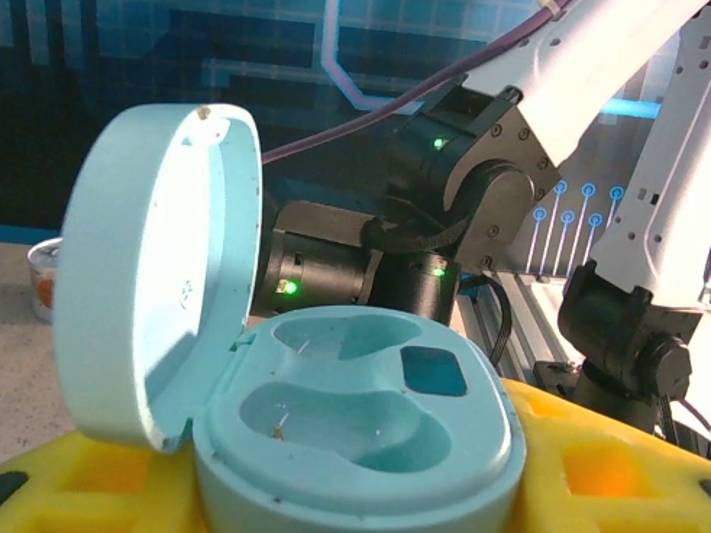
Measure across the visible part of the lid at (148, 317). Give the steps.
True span: about 4.2 cm
Edge pixels: (131, 443), (179, 106)
Apparent span = sqrt((179 - 131)^2 + (443 - 106)^2) = 340 px
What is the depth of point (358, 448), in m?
0.07
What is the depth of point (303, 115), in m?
0.70
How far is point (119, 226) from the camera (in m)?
0.06
